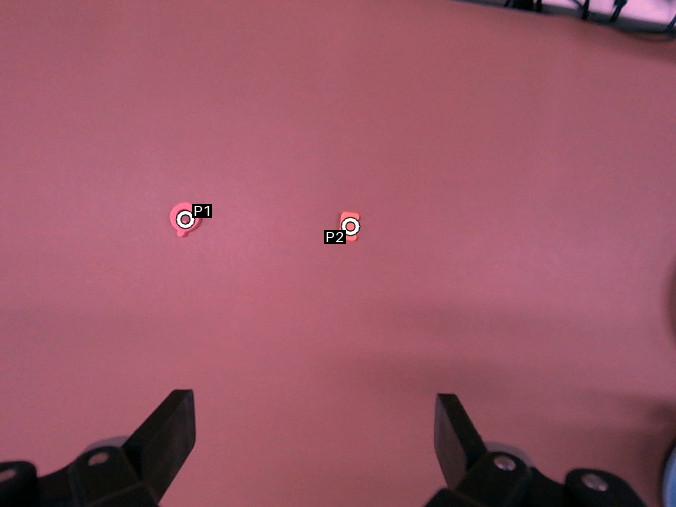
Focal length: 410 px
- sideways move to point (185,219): left 17.1 centimetres
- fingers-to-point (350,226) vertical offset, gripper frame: up 7.1 centimetres
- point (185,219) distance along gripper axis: 31.7 centimetres
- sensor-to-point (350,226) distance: 47.8 centimetres
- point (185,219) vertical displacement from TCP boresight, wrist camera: up 8.0 centimetres
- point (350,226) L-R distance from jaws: right 2.0 centimetres
